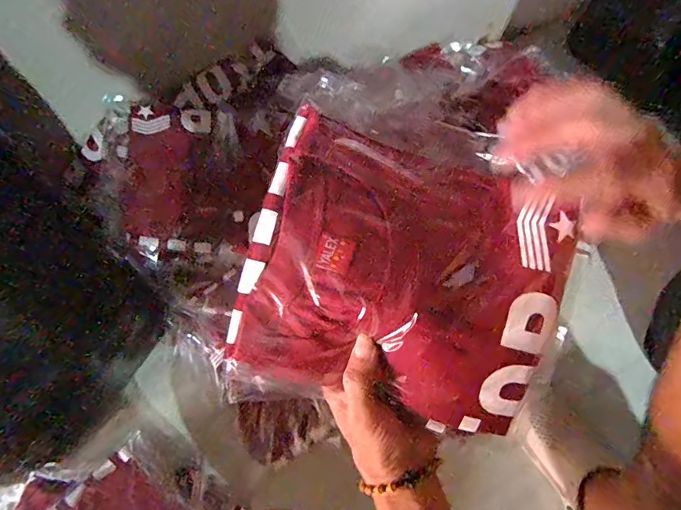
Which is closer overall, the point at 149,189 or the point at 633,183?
the point at 633,183

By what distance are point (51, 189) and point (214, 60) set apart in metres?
0.30

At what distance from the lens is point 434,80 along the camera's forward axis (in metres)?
0.86

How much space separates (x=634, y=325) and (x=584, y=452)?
0.24 metres

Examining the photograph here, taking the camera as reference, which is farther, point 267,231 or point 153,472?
point 153,472

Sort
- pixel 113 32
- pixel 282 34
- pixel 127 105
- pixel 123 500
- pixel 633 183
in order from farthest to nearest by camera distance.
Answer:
1. pixel 282 34
2. pixel 127 105
3. pixel 113 32
4. pixel 123 500
5. pixel 633 183

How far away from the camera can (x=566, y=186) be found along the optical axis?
29.3cm

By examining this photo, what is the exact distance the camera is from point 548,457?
0.60 m

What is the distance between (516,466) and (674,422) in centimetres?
33.6

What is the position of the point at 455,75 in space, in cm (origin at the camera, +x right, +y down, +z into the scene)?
(22.5, -35.3, 86.9)

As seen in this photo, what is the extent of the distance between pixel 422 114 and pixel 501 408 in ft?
1.96

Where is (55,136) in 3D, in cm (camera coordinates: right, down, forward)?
(-38.8, -16.1, 60.0)

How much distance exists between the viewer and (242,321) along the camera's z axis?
0.31 meters

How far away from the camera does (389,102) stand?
0.81 metres

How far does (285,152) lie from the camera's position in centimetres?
31.4

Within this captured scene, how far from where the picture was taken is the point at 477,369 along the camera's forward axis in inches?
12.45

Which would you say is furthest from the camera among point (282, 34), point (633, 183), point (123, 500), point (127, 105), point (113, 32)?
point (282, 34)

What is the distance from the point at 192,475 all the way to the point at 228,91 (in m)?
0.57

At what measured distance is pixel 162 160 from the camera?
639mm

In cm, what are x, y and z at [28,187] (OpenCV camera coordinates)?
(-39.4, -8.6, 55.9)

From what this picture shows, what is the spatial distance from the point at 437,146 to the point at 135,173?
1.685ft

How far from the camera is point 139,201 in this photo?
0.61 meters
